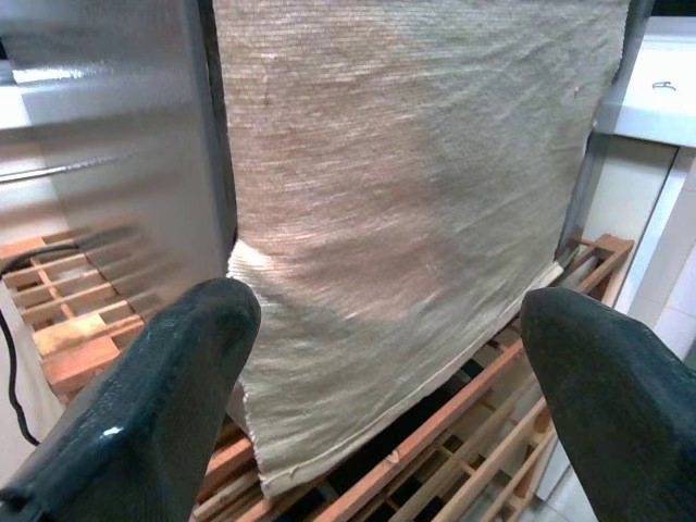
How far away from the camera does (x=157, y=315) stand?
0.076 meters

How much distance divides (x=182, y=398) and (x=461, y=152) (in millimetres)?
199

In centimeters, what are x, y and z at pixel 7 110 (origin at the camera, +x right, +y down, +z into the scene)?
(-36.3, -16.5, 46.0)

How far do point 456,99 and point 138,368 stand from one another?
192 mm

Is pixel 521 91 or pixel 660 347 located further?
pixel 521 91

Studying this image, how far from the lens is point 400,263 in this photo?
22.8cm

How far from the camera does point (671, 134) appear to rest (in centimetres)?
47.7

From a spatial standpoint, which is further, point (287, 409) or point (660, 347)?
point (287, 409)

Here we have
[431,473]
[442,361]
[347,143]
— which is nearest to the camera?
[347,143]

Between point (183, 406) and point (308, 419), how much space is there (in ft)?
0.577

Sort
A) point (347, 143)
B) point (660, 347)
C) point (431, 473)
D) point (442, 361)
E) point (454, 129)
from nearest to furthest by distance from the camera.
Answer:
point (660, 347) < point (347, 143) < point (454, 129) < point (442, 361) < point (431, 473)

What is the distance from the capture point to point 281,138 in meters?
0.161

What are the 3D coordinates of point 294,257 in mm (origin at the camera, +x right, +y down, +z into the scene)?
(-24, -3, 185)

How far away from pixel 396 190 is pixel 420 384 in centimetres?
14.6

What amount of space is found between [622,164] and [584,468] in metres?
0.567

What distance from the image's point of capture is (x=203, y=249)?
0.718 ft

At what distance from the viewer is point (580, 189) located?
41.1 cm

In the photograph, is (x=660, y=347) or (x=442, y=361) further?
(x=442, y=361)

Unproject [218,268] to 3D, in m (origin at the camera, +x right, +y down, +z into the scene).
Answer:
(-0.065, 0.001, 0.215)

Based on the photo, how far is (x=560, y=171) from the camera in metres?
0.339

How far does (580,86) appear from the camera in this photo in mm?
304

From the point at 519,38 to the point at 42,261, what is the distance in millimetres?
536

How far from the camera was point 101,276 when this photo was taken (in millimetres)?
480
